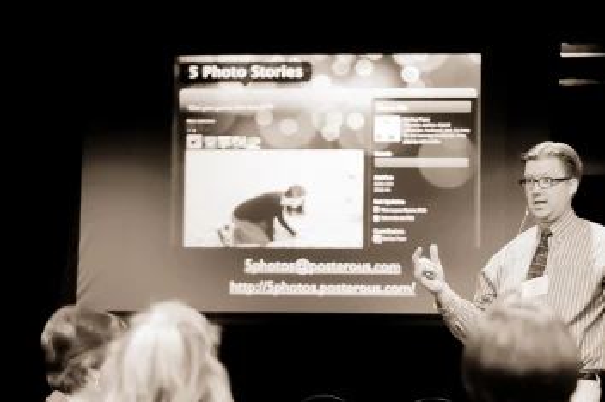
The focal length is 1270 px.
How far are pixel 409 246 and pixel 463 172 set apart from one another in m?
0.46

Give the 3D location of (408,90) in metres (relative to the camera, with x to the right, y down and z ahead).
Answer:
(0.54, -0.57, 6.50)

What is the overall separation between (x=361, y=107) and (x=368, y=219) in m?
0.58

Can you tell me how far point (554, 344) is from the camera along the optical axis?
2.31m

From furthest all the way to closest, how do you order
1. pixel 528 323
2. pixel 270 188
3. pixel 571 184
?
pixel 270 188 > pixel 571 184 > pixel 528 323

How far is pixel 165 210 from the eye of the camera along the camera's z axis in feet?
21.7

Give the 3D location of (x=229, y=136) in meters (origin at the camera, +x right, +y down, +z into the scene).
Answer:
(-0.38, -0.33, 6.60)

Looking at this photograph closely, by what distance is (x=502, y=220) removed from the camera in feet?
20.9

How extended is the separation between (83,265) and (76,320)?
336cm

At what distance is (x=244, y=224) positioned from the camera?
651 cm

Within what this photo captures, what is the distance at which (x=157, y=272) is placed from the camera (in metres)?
6.59

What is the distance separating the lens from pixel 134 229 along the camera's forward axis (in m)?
6.65

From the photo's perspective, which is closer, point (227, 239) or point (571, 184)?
point (571, 184)

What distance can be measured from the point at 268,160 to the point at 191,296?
2.62 ft

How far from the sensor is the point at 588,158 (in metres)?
13.6

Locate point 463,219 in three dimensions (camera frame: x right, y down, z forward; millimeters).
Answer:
(808, 91, 6377)

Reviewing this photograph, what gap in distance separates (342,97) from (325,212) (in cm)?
61

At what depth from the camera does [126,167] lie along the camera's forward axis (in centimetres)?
671

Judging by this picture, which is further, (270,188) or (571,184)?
(270,188)

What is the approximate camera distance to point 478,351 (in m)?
2.38

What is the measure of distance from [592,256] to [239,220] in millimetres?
2395

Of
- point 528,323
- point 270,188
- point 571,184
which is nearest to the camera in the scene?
point 528,323
